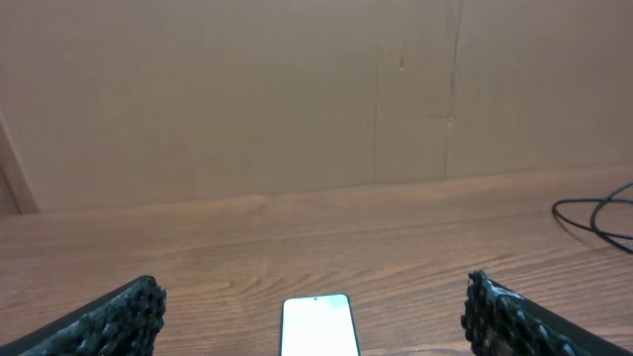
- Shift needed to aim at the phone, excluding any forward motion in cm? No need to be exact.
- 0 cm right; 21 cm down.
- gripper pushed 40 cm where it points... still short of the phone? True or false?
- False.
